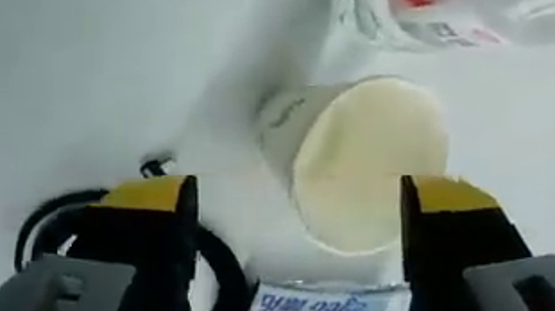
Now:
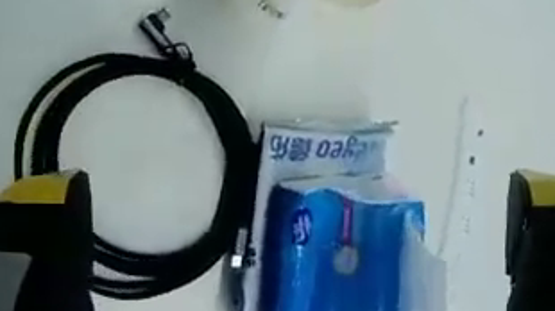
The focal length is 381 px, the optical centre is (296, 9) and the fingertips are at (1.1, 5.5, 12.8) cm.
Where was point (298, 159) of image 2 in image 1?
[290, 310]
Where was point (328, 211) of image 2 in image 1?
out of view
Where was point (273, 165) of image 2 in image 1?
out of view
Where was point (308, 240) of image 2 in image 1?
out of view
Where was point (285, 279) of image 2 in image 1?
out of view
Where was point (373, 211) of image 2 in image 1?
out of view
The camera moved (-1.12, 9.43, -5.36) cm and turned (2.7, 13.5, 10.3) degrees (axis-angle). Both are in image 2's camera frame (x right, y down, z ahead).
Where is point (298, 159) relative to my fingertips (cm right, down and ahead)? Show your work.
Same point in image 1: (290, 310)
Lens distortion: too large to triangulate
Depth by eye ≈ 20.8 cm
Right of the camera ≈ 0.1 cm
Down from the camera ≈ 8.7 cm
From the fingertips = (right, down, depth) - fingertips = (0.1, 8.7, 20.8) - (1.1, 5.5, 12.8) = (-1.0, 3.2, 8.0) cm
Is that point where the fingertips would close? no
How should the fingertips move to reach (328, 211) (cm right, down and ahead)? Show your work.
Same point in image 1: out of view, so can't triangulate
Depth by eye ≈ 18.2 cm
Right of the camera ≈ 1.7 cm
Down from the camera ≈ 10.8 cm
From the fingertips = (right, down, depth) - fingertips = (1.7, 10.8, 18.2) - (1.1, 5.5, 12.8) = (0.6, 5.3, 5.4) cm
Is that point where the fingertips would close? no
